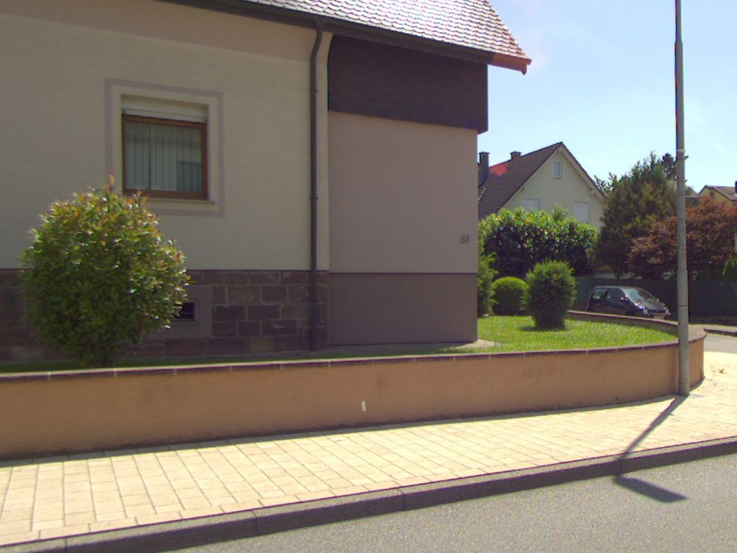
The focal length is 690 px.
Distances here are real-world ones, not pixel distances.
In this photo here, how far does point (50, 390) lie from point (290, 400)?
1.90 m

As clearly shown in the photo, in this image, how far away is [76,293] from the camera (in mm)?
6958

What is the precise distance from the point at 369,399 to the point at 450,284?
517 centimetres

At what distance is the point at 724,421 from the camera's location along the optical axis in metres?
6.63

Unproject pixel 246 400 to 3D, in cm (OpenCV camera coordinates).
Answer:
(-106, 107, 641)

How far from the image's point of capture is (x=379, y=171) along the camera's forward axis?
37.0 feet

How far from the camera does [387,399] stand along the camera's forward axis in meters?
6.96

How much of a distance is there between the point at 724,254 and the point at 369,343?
61.4ft

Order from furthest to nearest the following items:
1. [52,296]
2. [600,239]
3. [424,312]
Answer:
1. [600,239]
2. [424,312]
3. [52,296]

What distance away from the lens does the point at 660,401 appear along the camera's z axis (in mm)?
7741

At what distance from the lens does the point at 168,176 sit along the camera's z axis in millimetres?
10268

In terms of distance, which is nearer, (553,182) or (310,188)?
(310,188)

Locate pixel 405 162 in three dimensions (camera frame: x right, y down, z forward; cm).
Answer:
(63, -181, 1144)

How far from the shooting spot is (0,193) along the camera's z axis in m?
9.08

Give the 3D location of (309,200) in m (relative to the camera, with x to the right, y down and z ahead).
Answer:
(-0.83, -1.07, 10.36)

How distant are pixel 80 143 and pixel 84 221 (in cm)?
274

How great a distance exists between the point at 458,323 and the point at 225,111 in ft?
16.1

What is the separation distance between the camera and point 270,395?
6529mm

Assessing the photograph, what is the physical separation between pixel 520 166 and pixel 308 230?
39.0 metres

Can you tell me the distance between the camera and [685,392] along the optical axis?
8.40m

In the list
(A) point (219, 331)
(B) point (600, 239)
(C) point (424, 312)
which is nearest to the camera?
(A) point (219, 331)

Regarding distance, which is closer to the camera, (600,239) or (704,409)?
(704,409)

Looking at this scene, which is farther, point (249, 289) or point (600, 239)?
point (600, 239)
